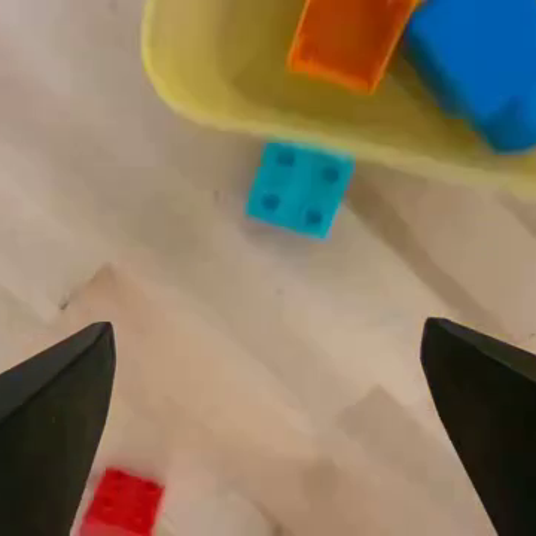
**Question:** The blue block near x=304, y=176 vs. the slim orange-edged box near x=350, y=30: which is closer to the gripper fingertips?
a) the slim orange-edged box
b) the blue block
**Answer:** b

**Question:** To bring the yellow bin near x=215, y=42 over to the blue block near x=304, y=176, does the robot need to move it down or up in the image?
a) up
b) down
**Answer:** b

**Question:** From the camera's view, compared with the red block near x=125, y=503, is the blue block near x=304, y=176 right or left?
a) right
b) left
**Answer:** a

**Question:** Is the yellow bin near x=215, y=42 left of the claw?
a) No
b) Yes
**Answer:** b

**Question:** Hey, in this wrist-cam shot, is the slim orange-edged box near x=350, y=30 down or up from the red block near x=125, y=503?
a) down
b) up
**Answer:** b

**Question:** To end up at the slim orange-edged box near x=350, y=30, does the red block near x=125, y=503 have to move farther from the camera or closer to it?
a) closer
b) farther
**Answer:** a

